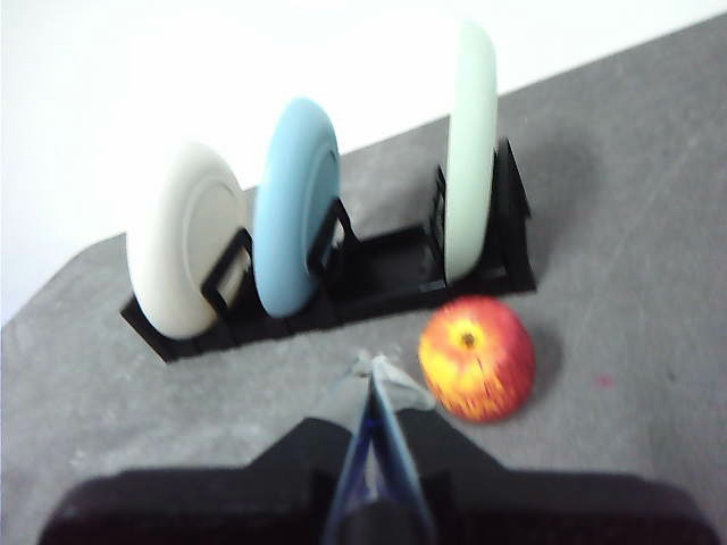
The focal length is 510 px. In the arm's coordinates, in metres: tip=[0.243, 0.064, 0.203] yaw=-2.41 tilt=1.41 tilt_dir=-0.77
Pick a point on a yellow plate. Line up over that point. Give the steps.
Yellow plate: pixel (182, 239)
Going straight down, the gripper lands: below the picture
Gap right in the picture ≈ -0.208 m
Gap up in the picture ≈ 0.315 m
Picture right, in the arm's axes = (cos(yaw), sin(yaw)) = (cos(-2.41), sin(-2.41)) = (-0.744, -0.668)
Picture up, in the arm's axes = (-sin(yaw), cos(yaw)) = (0.668, -0.744)
Move = gap right · picture right + gap up · picture up = -0.208 · (-0.744, -0.668) + 0.315 · (0.668, -0.744) = (0.365, -0.095) m
Goal = tip + move = (0.243, 0.064) + (0.365, -0.095) = (0.608, -0.031) m
Length of the move = √(0.365² + (-0.095)²) = 0.377 m
Lined up before the move (within 0.02 m)? 0.377 ≥ 0.02, so no
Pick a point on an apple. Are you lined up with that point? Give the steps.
Apple: pixel (477, 358)
Going straight down, the gripper lands: below the picture
Gap right in the picture ≈ 0.017 m
Gap up in the picture ≈ 0.131 m
Picture right, in the arm's axes = (cos(yaw), sin(yaw)) = (cos(-2.41), sin(-2.41)) = (-0.744, -0.668)
Picture up, in the arm's axes = (-sin(yaw), cos(yaw)) = (0.668, -0.744)
Move = gap right · picture right + gap up · picture up = 0.017 · (-0.744, -0.668) + 0.131 · (0.668, -0.744) = (0.075, -0.109) m
Goal = tip + move = (0.243, 0.064) + (0.075, -0.109) = (0.318, -0.045) m
Length of the move = √(0.075² + (-0.109)²) = 0.132 m
Lined up (within 0.02 m)? 0.132 ≥ 0.02, so no
